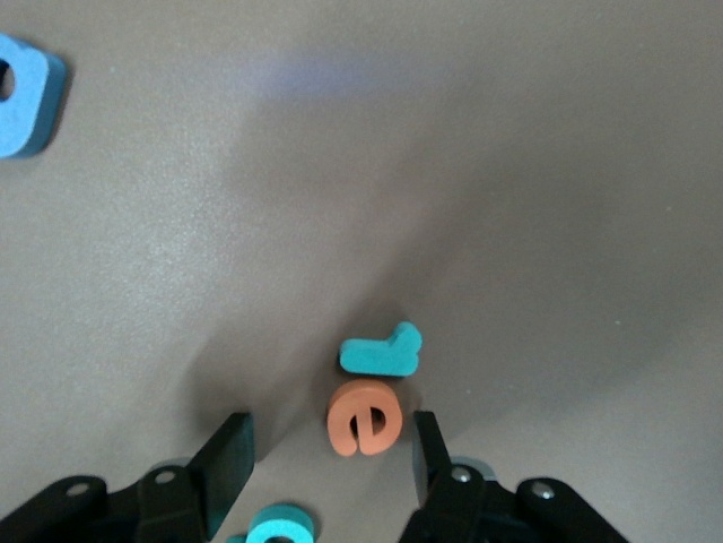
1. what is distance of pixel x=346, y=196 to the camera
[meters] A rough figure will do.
That's 0.14 m.
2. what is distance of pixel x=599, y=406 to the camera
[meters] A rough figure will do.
That's 0.16 m.
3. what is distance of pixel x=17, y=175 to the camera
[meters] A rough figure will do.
That's 0.13 m.
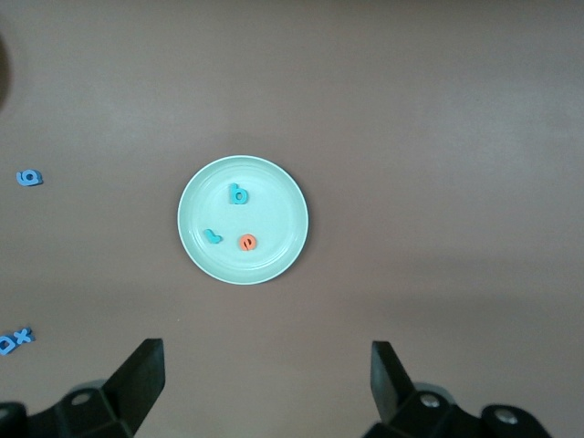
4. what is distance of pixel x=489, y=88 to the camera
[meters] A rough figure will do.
That's 0.53 m.
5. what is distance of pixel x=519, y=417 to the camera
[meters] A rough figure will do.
That's 0.09 m.
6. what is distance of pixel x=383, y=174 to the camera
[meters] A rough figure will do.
That's 0.55 m.
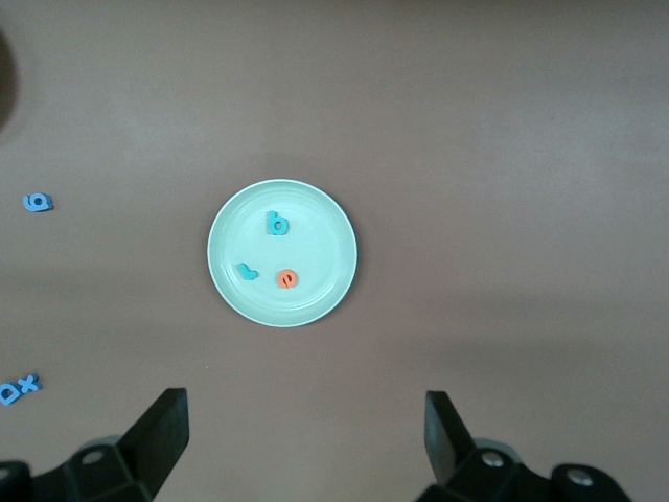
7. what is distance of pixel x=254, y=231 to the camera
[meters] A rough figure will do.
That's 0.55 m.
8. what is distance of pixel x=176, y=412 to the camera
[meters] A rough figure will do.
That's 0.14 m.
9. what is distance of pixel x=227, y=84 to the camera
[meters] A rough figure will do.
That's 0.53 m.
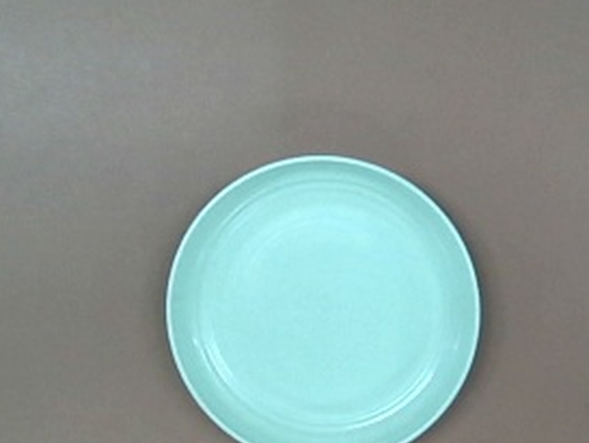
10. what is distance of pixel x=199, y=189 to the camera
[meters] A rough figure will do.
That's 0.56 m.
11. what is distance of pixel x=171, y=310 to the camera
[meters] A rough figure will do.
That's 0.54 m.
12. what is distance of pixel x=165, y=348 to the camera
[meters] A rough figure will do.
That's 0.57 m.
